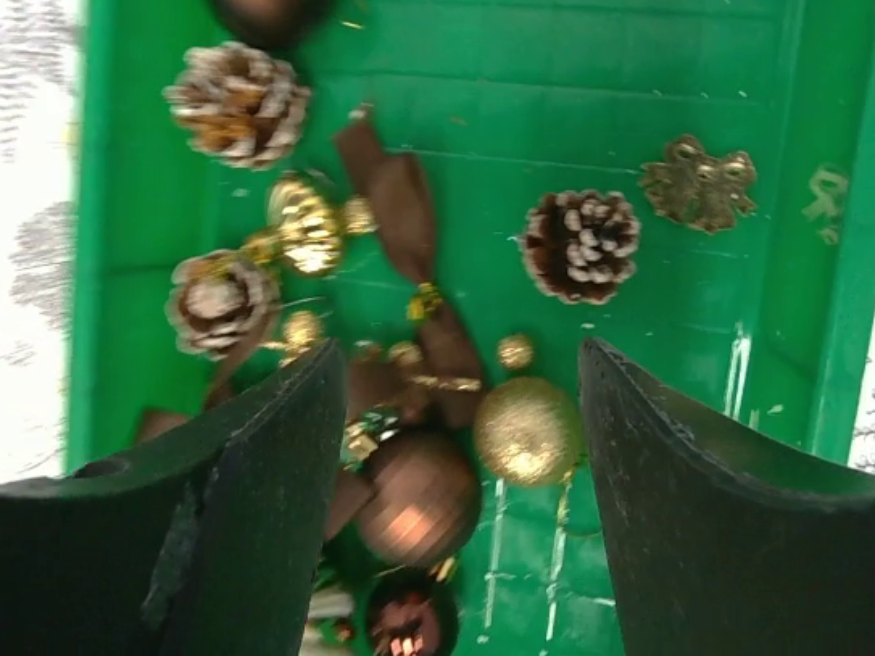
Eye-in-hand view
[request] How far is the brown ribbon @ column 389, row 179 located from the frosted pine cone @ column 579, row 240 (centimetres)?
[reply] About 7.3 cm.
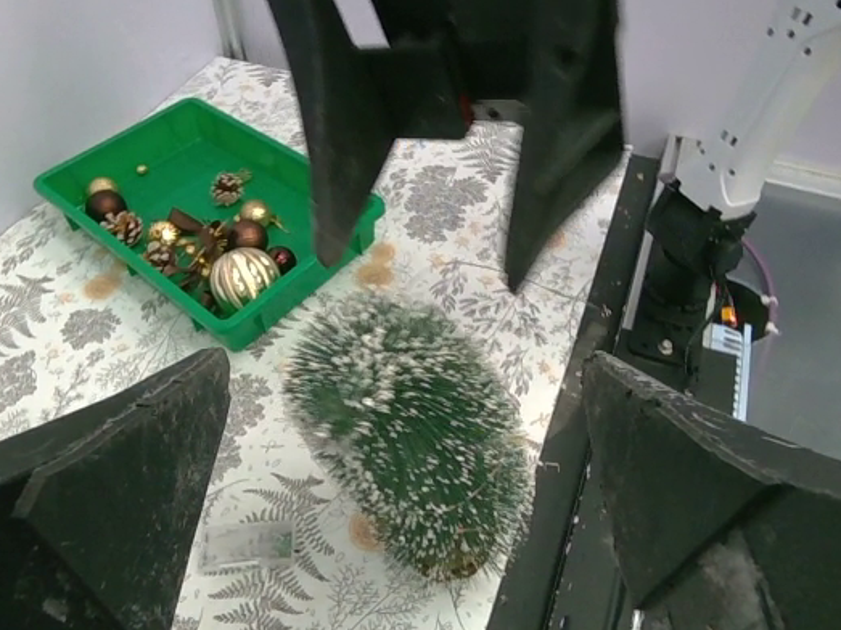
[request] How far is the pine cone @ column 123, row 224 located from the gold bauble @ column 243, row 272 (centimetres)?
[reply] About 20.6 cm.
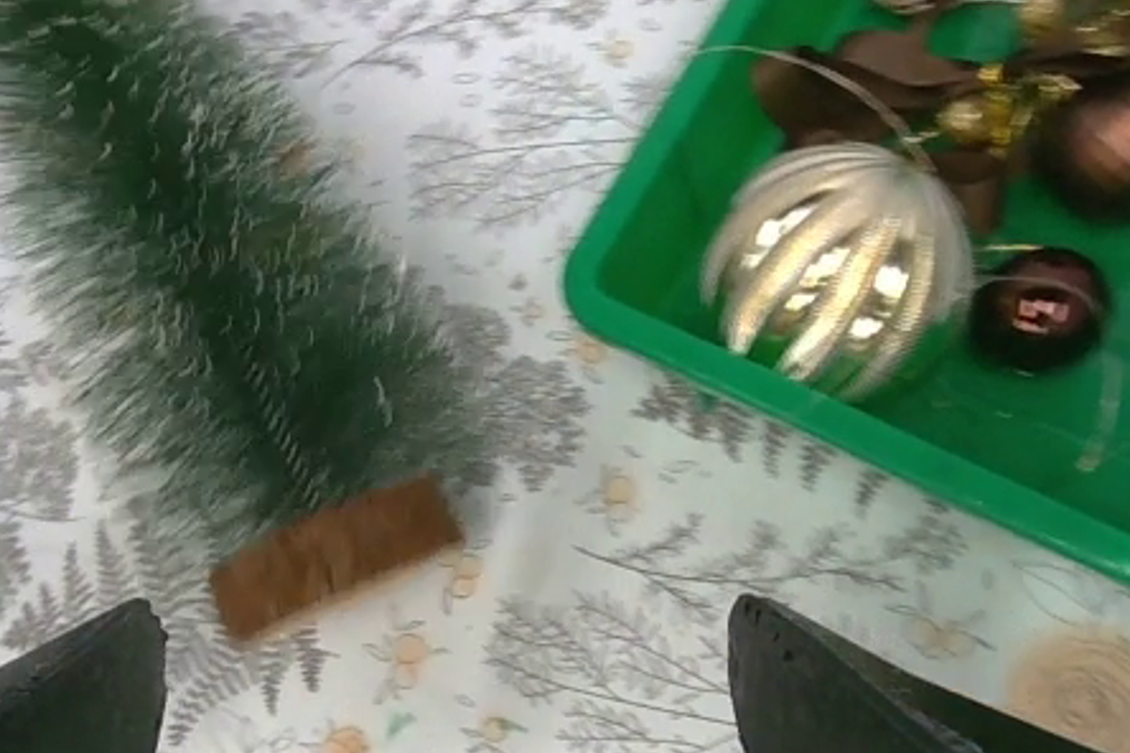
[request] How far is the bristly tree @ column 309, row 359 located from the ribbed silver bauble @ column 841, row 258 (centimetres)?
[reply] About 18.6 cm.
